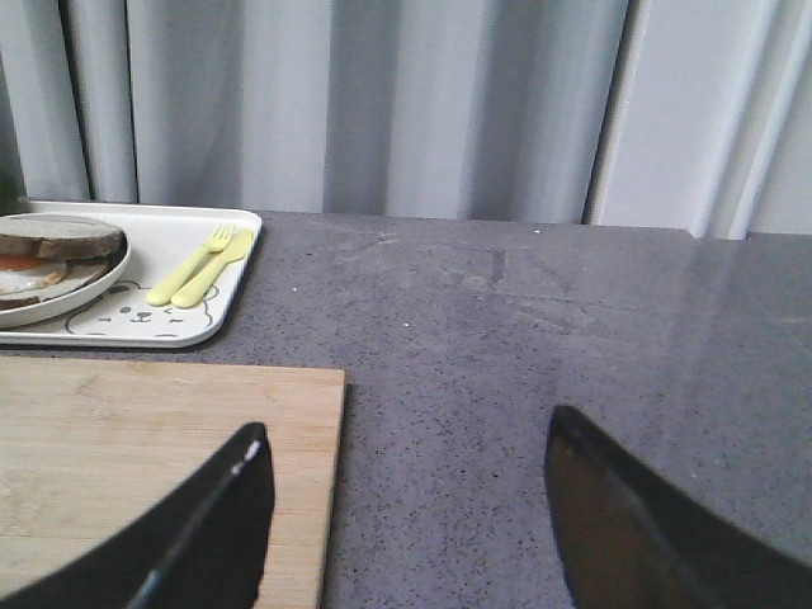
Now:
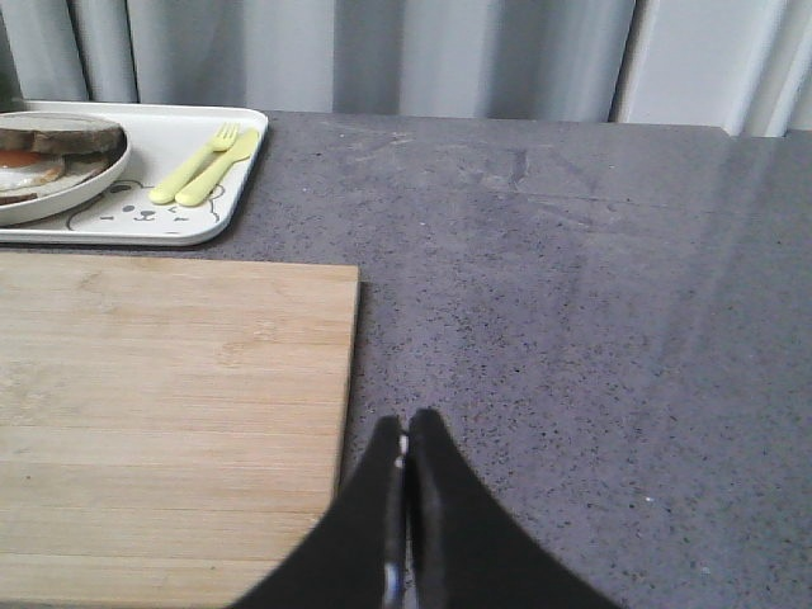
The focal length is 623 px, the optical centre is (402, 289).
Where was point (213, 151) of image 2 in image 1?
[209, 252]
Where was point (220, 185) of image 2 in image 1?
[214, 286]
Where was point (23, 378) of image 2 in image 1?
[19, 487]
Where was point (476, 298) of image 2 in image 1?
[456, 401]
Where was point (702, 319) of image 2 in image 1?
[670, 423]
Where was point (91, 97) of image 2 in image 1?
[93, 195]
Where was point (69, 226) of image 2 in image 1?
[67, 328]
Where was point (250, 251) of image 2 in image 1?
[241, 353]
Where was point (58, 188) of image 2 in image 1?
[60, 291]
